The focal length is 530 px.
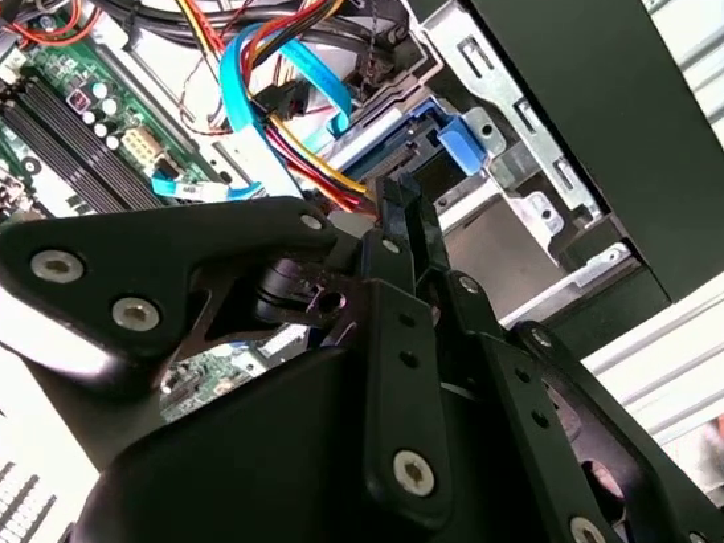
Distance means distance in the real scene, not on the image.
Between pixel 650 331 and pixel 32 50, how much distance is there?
0.439 meters

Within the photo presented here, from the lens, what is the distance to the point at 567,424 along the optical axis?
4.40 inches

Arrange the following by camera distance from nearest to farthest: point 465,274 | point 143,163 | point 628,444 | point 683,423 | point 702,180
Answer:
point 628,444 → point 465,274 → point 702,180 → point 143,163 → point 683,423

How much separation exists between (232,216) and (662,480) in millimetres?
92

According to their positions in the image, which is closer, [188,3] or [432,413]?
[432,413]

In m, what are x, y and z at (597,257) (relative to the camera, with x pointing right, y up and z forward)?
(0.078, 0.005, 0.173)

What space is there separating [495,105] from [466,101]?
0.014m

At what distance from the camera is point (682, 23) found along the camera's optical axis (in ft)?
0.963

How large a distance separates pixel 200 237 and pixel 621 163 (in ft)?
0.411

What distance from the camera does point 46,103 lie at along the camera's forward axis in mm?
291

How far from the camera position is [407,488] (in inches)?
2.48

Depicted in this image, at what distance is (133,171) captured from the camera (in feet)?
1.016

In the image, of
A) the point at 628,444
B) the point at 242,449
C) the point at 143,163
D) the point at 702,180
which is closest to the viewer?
the point at 242,449

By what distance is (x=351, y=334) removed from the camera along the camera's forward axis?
0.093 m

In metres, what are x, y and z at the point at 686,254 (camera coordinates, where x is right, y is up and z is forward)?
(0.103, 0.005, 0.166)

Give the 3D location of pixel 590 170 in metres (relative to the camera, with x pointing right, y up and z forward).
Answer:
(0.068, 0.030, 0.154)

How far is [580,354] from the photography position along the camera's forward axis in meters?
0.181

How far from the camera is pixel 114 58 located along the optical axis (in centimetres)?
29.4

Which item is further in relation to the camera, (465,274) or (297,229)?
(465,274)

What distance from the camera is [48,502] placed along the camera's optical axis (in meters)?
0.376

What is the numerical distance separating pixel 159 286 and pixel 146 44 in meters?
0.270

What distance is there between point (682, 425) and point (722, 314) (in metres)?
0.098
